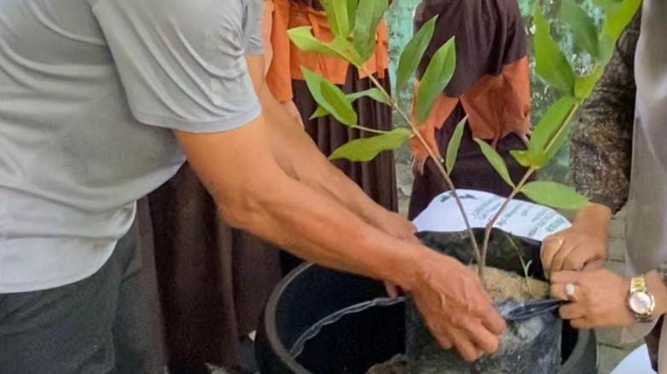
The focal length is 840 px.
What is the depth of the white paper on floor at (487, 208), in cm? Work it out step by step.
Edge pixels: (420, 213), (571, 223)
Physical size ≈ 23.9 cm
Size in pixels = sqrt((571 - 420)^2 + (223 - 213)^2) = 151 px
Depth = focal length * physical size / size in pixels = 840 * 23.9 / 151 = 133.0 cm
